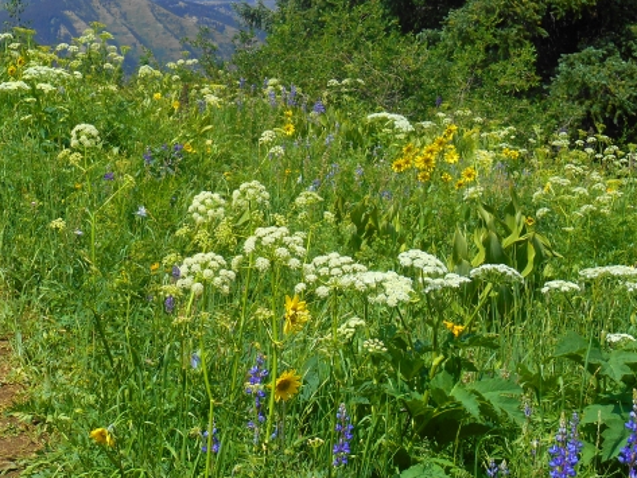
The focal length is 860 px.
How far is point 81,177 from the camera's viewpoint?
4.74m

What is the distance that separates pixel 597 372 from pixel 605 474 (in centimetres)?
38

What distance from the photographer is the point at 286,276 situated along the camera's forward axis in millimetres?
3739

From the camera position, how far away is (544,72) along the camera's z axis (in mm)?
15503

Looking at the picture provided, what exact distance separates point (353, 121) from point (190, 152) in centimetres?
277

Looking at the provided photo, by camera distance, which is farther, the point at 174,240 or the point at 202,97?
the point at 202,97

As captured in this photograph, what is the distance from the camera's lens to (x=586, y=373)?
8.70ft

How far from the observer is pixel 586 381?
274 centimetres

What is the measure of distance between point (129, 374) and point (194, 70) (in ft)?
27.5

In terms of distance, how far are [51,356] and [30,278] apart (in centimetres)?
79

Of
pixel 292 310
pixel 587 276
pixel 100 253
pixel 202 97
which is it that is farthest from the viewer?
pixel 202 97

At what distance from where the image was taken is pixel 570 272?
471 centimetres

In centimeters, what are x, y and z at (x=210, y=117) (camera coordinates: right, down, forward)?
(-87, -98, 688)

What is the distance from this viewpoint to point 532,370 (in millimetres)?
3079

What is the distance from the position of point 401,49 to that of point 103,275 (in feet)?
25.8

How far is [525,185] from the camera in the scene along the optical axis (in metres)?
6.51

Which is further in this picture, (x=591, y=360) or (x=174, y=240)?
(x=174, y=240)

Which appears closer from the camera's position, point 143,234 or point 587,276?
point 587,276

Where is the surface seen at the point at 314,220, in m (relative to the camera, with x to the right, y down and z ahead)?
(-0.02, -0.10, 4.49)

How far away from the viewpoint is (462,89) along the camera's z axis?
10357mm

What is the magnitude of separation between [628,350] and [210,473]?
134cm

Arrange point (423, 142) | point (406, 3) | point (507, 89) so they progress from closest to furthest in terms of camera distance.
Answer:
point (423, 142), point (507, 89), point (406, 3)

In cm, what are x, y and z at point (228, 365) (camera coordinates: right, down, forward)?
(-30, 42, 283)
